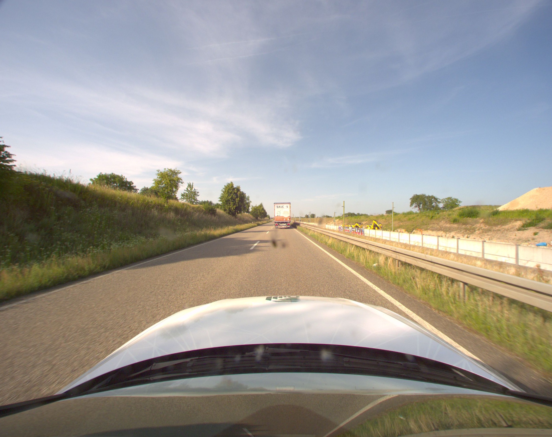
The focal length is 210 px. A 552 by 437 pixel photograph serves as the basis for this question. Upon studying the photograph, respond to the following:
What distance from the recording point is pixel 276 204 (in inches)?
1244

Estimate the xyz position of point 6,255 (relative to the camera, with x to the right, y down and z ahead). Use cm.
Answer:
(-918, 125, 692)

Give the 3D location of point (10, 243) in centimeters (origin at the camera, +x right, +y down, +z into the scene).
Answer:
(-954, 91, 732)

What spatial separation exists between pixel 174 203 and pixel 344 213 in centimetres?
4321

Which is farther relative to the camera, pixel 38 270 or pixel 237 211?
pixel 237 211

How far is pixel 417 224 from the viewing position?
61306 millimetres

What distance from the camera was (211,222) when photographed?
29.0m

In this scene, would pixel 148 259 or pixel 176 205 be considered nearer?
pixel 148 259

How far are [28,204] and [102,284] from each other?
8.73 m

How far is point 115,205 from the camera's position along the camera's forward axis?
1481cm

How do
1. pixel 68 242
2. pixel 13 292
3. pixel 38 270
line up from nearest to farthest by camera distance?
pixel 13 292, pixel 38 270, pixel 68 242

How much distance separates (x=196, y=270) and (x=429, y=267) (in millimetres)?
6063

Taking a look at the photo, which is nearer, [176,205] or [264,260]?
[264,260]

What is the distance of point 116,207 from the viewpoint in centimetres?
1419

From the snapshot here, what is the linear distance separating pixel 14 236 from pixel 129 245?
11.2ft

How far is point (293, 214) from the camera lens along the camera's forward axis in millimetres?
31421

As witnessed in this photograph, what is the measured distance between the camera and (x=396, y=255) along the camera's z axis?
5429 mm

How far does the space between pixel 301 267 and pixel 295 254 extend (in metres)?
2.68

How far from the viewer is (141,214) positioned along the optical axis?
1588 centimetres

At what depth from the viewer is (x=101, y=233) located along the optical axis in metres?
11.0

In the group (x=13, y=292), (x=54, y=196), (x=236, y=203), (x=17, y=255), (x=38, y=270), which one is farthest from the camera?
(x=236, y=203)

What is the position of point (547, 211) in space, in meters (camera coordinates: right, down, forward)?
(51.84, -1.16, 40.05)

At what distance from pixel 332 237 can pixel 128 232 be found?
12472mm
